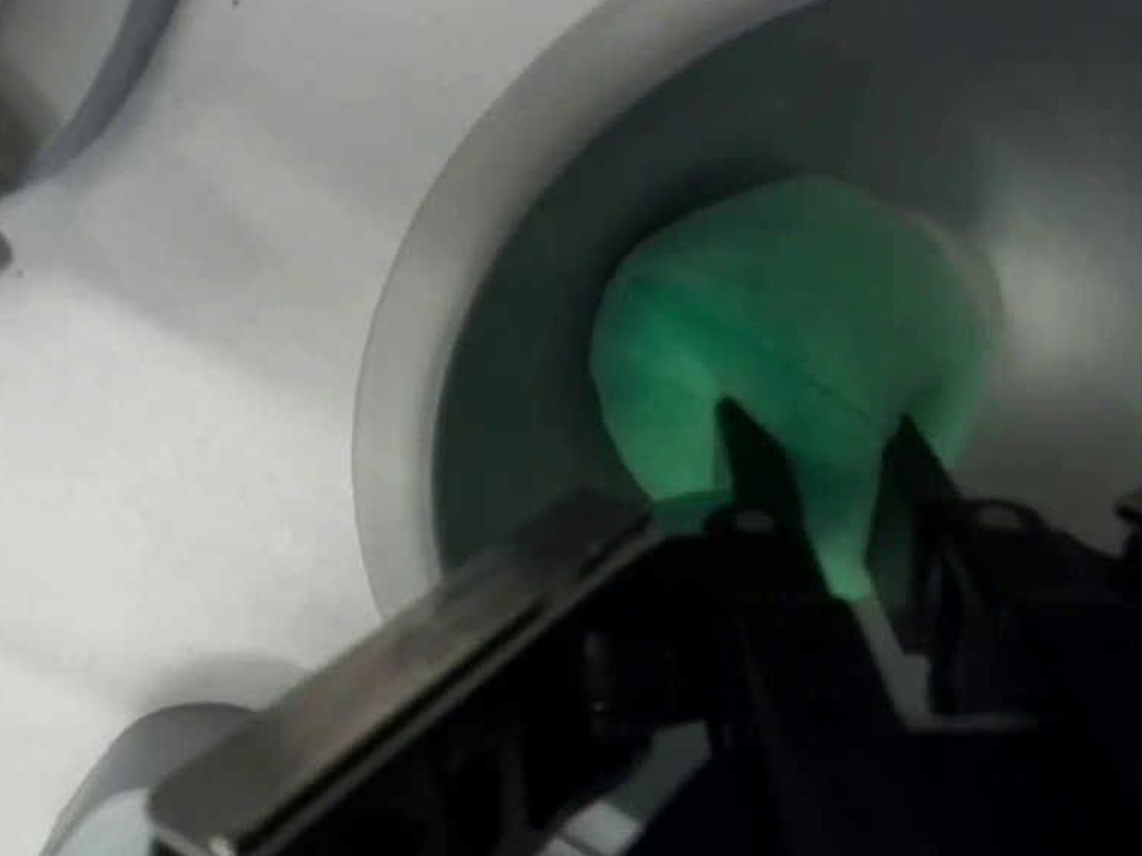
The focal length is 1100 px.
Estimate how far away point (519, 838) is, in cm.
10.1
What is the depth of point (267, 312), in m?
0.148
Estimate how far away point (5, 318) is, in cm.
15.0
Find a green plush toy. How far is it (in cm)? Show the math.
Pixel: (804, 303)
Opposite edges: (605, 286), (964, 442)
Span in pixels = √((964 − 605)² + (442 − 286)²) = 391 px
True span ≈ 5.5 cm
Distance from the camera = focal length × true span ÷ span in pixels = 1100 × 5.5 ÷ 391 = 15.5 cm
